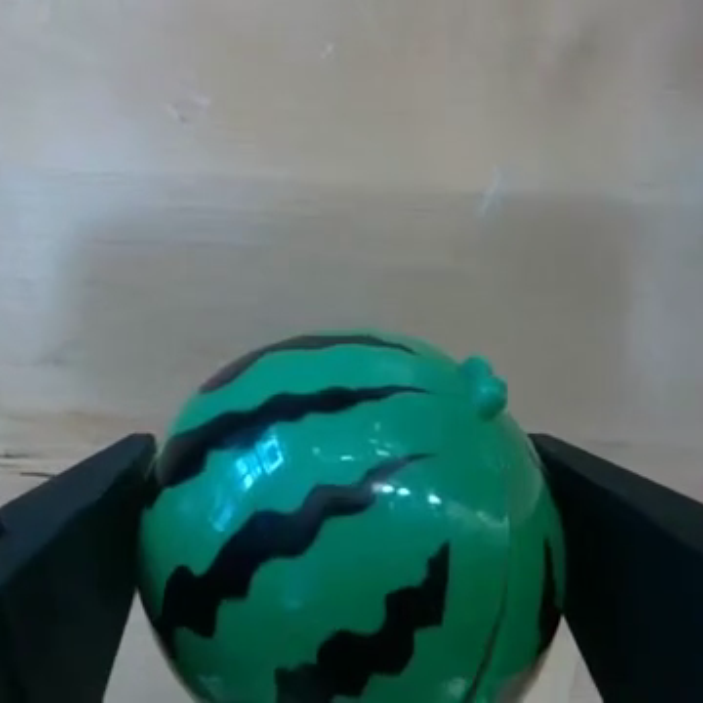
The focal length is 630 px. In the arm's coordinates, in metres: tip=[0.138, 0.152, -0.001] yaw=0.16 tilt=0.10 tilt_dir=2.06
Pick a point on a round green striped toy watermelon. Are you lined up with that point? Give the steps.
Round green striped toy watermelon: at (352, 534)
Spot straight below the gripper: (352, 468)
Error right in the image ~ -0.003 m
Error up in the image ~ 0.010 m, ignoring height (the point only appears below the landing spot because of the viewpoint)
Image right, in the arm's axes = (cos(yaw), sin(yaw)) = (cos(0.16), sin(0.16)) = (0.987, 0.159)
Image up, in the arm's axes = (-sin(yaw), cos(yaw)) = (-0.159, 0.987)
Move = error right * image right + error up * image up = -0.003 * (0.987, 0.159) + 0.010 * (-0.159, 0.987) = (-0.005, 0.009) m
Goal = tip + move = (0.138, 0.152) + (-0.005, 0.009) = (0.133, 0.161) m
Length of the move = sqrt((-0.005)**2 + 0.009**2) = 0.010 m
Lined up (within 0.02 m)? 0.010 < 0.02, so yes
